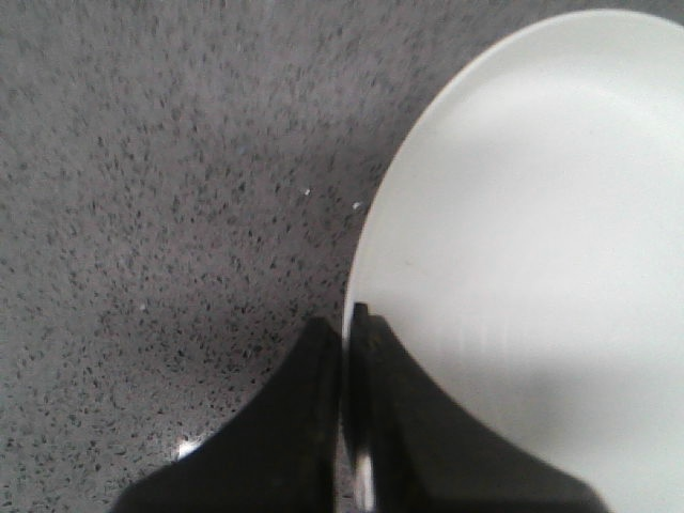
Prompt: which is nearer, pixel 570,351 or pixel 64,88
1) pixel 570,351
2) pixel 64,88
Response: 1)

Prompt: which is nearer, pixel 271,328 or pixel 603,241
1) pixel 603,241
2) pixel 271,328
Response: 1)

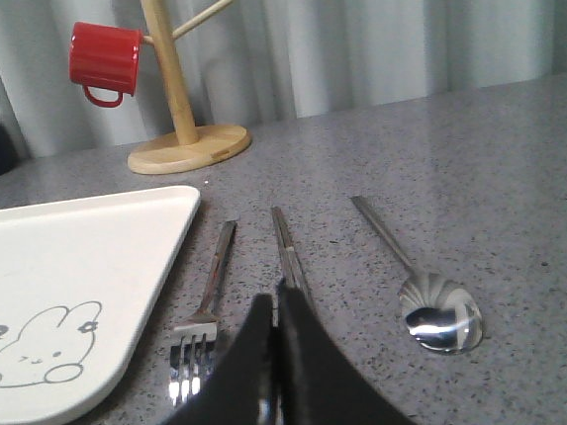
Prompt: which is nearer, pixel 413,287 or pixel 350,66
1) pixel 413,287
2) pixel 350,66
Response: 1)

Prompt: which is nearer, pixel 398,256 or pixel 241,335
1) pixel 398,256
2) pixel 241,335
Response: 2)

